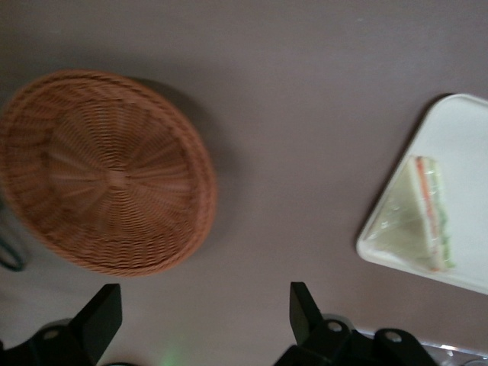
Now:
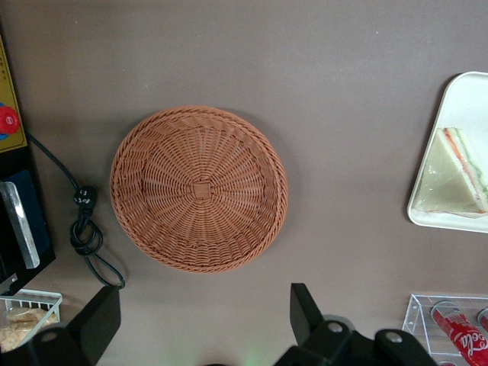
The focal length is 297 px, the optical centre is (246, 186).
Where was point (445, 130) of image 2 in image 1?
[418, 159]
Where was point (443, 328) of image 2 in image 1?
out of view
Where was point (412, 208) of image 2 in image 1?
[363, 241]
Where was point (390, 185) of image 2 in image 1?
[343, 210]
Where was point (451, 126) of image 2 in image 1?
[427, 156]
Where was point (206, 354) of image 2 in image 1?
[115, 351]
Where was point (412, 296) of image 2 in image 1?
hidden
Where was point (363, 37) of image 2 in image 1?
[341, 22]
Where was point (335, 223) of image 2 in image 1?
[274, 240]
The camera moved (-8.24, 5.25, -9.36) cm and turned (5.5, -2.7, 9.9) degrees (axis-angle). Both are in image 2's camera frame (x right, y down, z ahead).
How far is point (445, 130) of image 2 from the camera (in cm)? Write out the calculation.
In image 1: (418, 159)
Lens distortion: small
Corrected for the turn = (418, 159) rotated by (-5.5, 2.7, -9.9) degrees = (431, 156)
Disparity in y = 156 − 130 = 26 px
Pixels from centre = 156 − 186 = -30 px
Depth = (focal length × move down − pixels from centre × move ahead) ÷ disparity = (297 × 5.25 − (-30) × (-9.36)) ÷ 26 = (1559.25 − 280.8) ÷ 26 = 1278.45 ÷ 26 = 49.2 cm
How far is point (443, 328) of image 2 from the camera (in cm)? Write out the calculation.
In image 1: out of view, so can't triangulate
Estimated depth ≈ 58.7 cm
